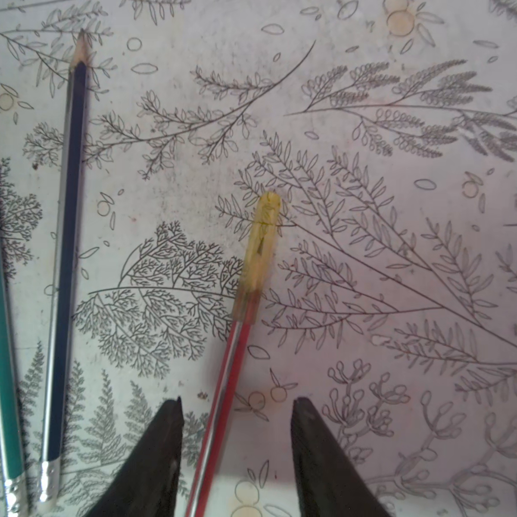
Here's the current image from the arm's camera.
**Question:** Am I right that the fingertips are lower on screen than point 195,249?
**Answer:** yes

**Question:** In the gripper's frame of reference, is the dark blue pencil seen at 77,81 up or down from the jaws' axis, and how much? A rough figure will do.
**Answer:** up 9 cm

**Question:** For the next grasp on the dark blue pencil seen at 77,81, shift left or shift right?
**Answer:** left

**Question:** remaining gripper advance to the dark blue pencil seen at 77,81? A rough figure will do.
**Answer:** 8 cm

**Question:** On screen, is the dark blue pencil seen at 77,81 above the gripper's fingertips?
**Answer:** yes

